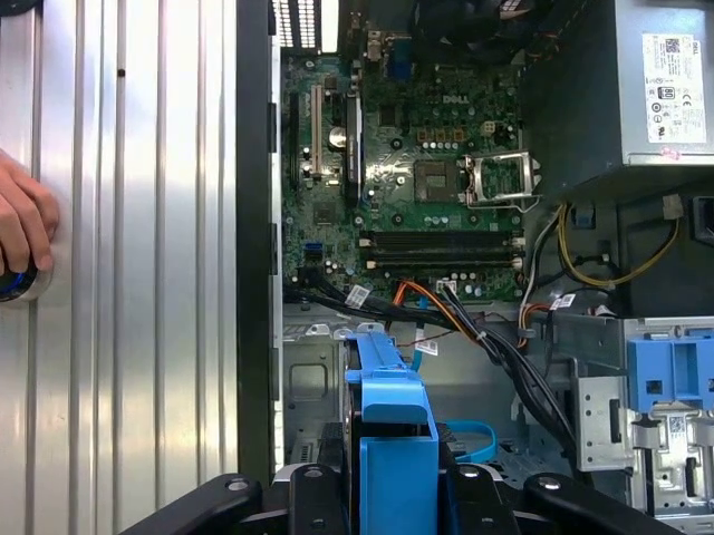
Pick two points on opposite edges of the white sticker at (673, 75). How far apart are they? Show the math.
Physical size ≈ 7.8 cm
Opposite edges: (671, 34), (677, 143)
Size in the image = √((677 − 671)² + (143 − 34)²) = 109 px
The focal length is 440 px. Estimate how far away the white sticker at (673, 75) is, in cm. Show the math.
Distance from the camera = focal length × physical size ÷ size in the image = 440 × 7.8 ÷ 109 = 31.5 cm
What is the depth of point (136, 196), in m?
0.44
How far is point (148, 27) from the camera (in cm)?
44.8
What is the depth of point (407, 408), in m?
0.11
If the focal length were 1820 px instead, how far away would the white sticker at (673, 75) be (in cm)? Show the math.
Distance from the camera = focal length × physical size ÷ size in the image = 1820 × 7.8 ÷ 109 = 130.2 cm
